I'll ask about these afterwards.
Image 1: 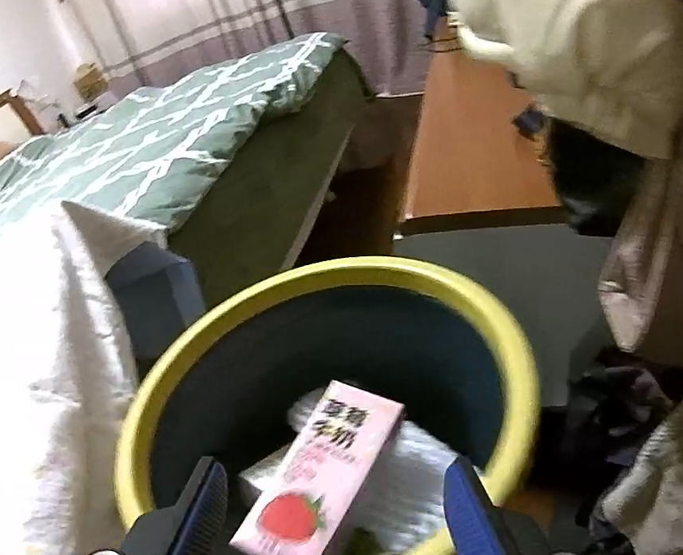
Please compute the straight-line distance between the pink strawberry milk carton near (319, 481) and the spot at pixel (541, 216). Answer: 436 mm
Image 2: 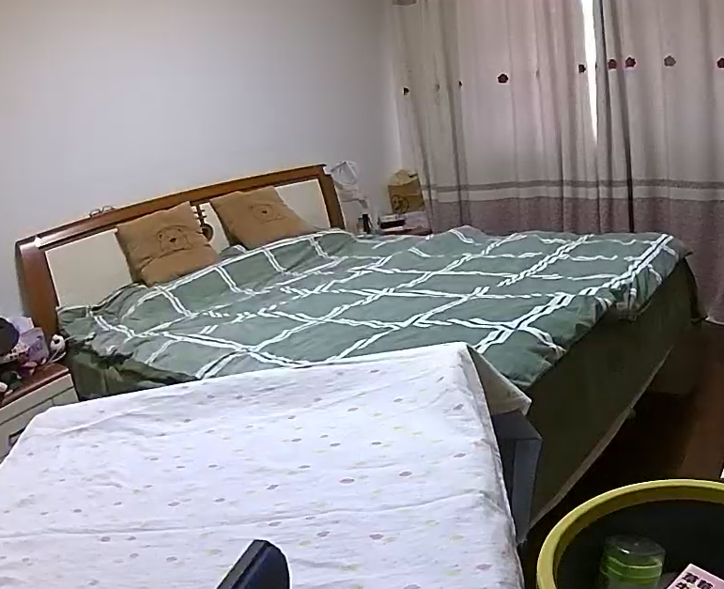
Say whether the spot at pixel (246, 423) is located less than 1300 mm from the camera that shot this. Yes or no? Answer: Yes
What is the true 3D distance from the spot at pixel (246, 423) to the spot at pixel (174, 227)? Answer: 2299 mm
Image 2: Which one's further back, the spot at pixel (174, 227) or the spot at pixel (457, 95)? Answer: The spot at pixel (457, 95)
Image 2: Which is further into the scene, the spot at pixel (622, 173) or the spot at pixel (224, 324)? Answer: The spot at pixel (622, 173)
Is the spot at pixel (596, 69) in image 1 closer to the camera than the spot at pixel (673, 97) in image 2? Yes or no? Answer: Yes
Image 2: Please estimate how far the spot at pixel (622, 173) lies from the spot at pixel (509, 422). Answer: 2721 mm
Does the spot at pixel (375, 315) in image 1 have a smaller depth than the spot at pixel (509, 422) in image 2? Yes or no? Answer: Yes
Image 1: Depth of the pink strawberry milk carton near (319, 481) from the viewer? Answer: 259 mm
